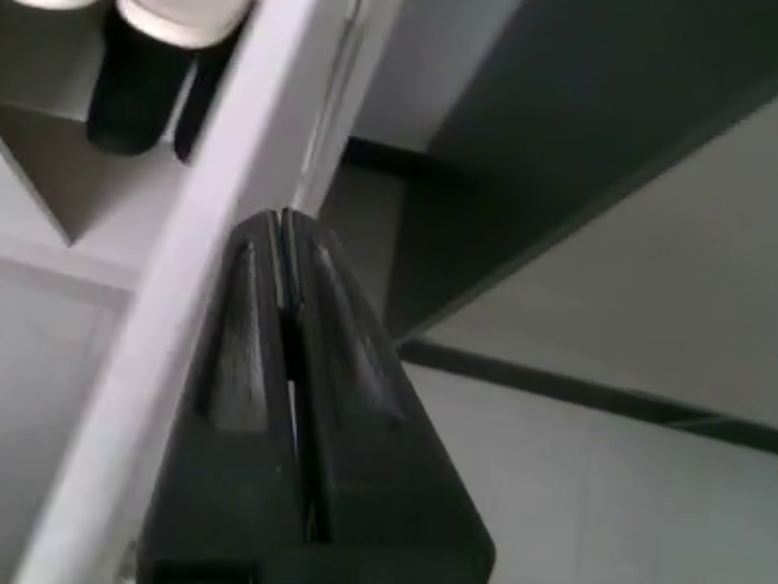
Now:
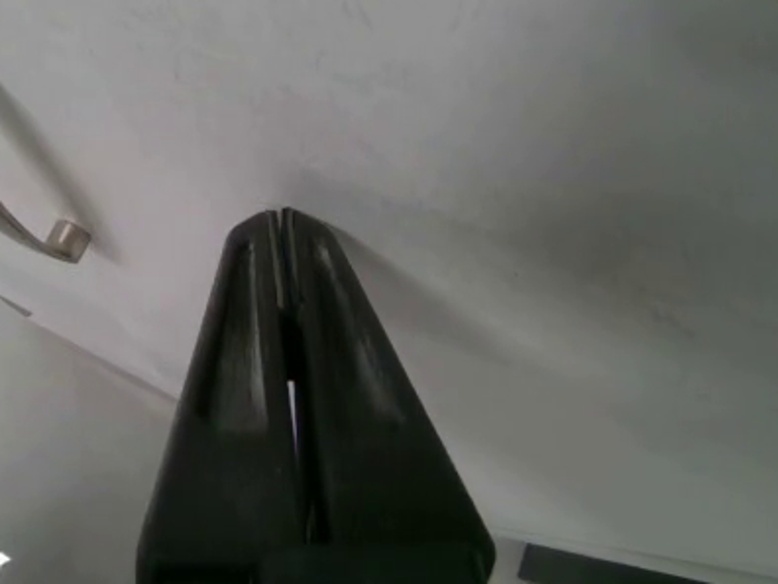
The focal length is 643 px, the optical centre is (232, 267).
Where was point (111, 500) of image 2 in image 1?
[18, 391]
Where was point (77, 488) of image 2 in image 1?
out of view
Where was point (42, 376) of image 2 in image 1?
out of view
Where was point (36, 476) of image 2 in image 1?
out of view
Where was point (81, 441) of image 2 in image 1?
out of view
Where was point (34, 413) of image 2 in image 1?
out of view
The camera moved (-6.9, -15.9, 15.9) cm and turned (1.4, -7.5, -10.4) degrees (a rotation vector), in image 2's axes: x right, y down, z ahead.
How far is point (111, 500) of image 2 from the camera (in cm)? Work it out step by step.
Same point in image 1: (18, 391)
Lens distortion: small
Corrected for the turn = (18, 391) rotated by (-1.4, 7.5, 10.4) degrees = (88, 371)
Shift in y = 371 - 500 = -129 px
Pixels from centre = 371 - 267 = 104 px
Depth = (focal length · move down - pixels from centre · move ahead) / shift = (643 · (-15.9) - 104 · 15.9) / (-129) = (-10223.7 - 1653.6) / (-129) = -11877.3 / (-129) = 92.1 cm
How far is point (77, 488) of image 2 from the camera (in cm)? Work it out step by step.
Same point in image 1: out of view, so can't triangulate
Depth by eye ≈ 91.4 cm
